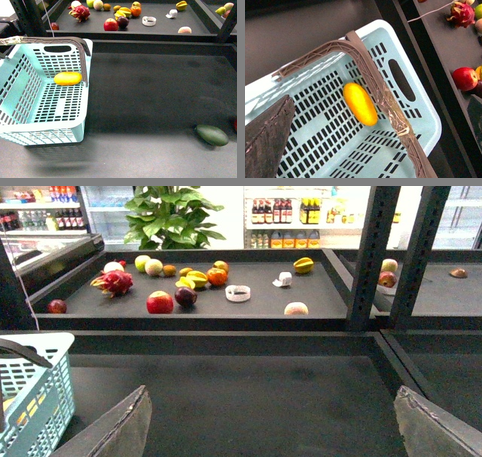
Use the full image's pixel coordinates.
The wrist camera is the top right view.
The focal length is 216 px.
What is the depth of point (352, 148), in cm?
54.7
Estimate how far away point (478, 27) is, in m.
1.149
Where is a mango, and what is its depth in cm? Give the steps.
Location: (360, 104)
Edge pixels: (348, 82), (373, 125)
Size in the image = √((373 - 348)² + (125 - 82)²) = 50 px
Physical size ≈ 12.6 cm
Depth = focal length · physical size / size in the image = 216 · 12.6 / 50 = 54.4 cm
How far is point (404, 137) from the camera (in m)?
0.242
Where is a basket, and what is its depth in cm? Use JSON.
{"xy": [423, 117], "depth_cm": 49.6}
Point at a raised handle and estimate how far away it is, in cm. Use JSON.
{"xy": [374, 79], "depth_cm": 24.4}
